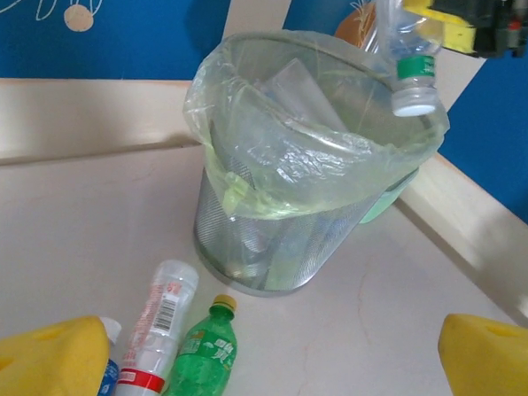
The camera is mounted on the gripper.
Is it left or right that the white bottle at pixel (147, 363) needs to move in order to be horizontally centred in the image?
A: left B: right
B: right

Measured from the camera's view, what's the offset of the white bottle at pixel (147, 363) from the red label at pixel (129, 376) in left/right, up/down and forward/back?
right: 0.014 meters; up: 0.008 meters; forward: 0.010 meters

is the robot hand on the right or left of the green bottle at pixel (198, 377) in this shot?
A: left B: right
B: right

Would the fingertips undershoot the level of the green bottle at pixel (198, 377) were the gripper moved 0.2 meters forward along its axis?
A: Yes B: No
B: No

